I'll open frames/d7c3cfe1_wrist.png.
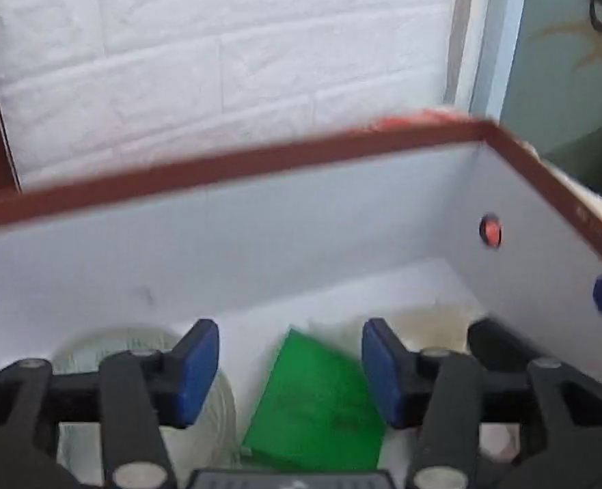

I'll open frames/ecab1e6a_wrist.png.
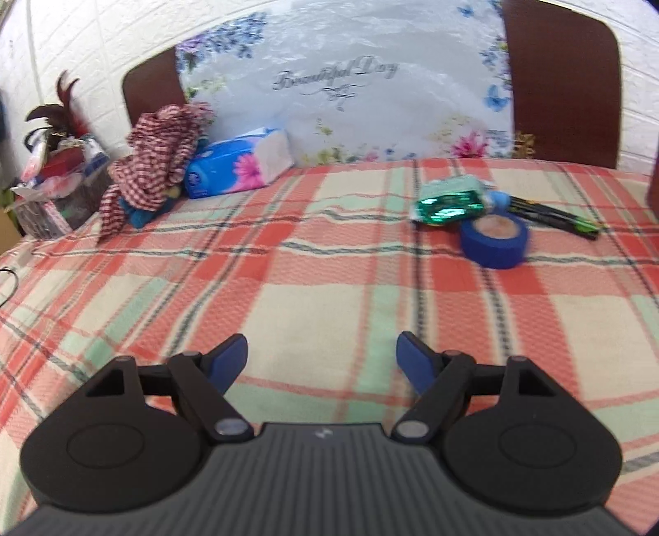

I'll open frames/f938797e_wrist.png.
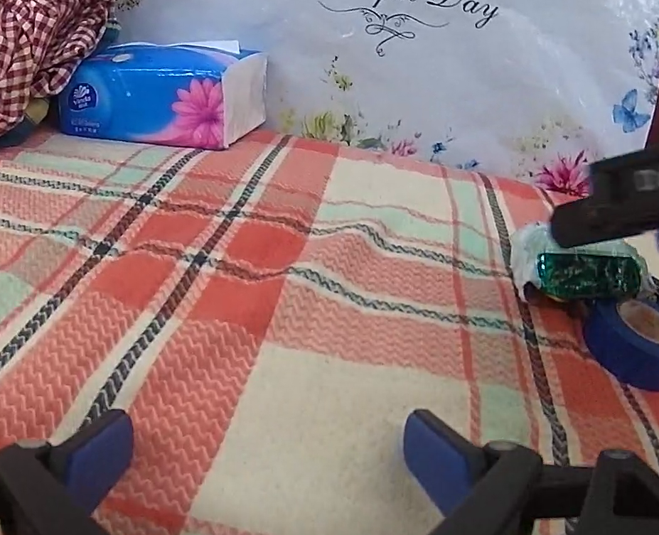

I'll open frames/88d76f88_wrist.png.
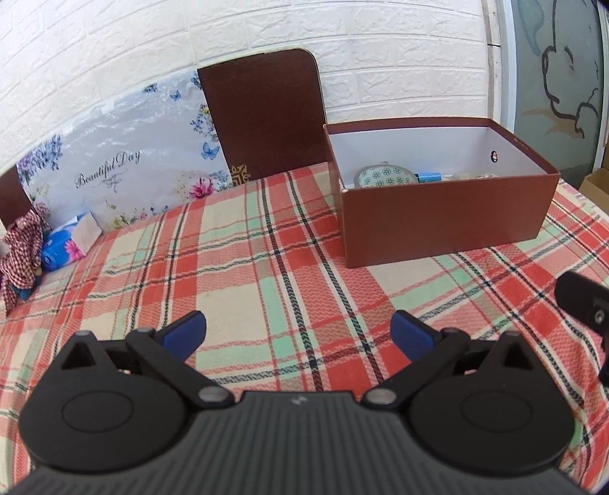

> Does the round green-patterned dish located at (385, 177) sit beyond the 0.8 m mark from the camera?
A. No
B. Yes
A
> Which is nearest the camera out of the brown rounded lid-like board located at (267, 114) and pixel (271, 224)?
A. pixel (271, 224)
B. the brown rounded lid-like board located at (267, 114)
A
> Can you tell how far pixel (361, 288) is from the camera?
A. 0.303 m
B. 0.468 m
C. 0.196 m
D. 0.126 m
A
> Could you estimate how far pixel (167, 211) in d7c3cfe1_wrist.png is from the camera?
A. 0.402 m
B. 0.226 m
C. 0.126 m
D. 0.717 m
B
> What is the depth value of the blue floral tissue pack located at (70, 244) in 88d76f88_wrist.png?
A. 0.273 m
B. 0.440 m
B
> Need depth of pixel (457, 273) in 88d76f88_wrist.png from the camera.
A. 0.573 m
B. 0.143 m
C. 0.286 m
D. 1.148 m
C
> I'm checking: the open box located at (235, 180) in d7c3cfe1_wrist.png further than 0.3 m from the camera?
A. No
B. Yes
A
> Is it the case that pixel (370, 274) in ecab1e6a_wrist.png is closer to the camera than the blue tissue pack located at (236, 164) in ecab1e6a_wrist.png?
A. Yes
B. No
A
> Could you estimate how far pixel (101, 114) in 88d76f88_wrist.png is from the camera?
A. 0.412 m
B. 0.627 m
A
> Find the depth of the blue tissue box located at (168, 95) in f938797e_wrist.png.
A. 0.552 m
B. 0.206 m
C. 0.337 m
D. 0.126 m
C
